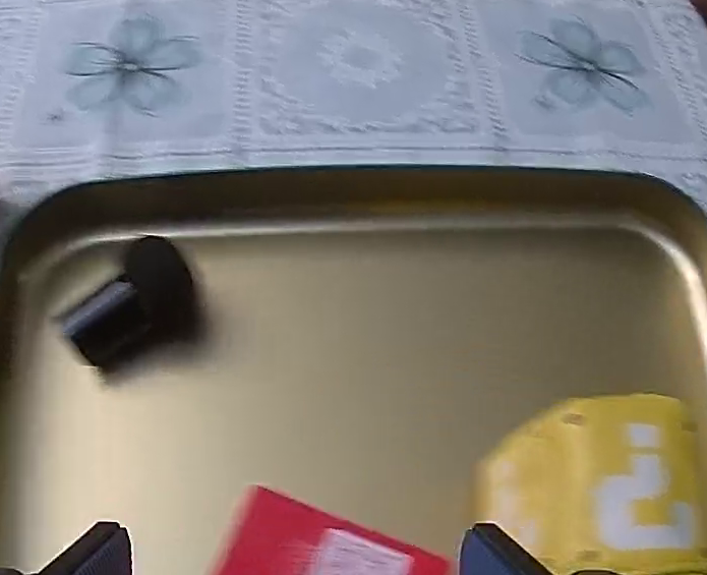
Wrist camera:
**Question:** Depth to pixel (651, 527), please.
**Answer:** 0.200 m

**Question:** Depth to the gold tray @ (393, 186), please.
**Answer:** 0.320 m

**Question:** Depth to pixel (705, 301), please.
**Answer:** 0.313 m

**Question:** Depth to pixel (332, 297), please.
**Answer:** 0.312 m

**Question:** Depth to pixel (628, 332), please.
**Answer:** 0.312 m

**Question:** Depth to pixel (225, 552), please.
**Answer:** 0.256 m

